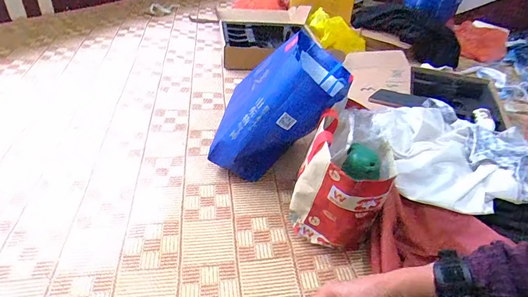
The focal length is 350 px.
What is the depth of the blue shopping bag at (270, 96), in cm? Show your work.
Edges: (216, 164), (329, 52)
True span ≈ 39.6 cm
Span in pixels = √((329 - 216)² + (164 - 52)²) = 159 px
Depth = focal length × true span / span in pixels = 350 × 39.6 / 159 = 87.2 cm
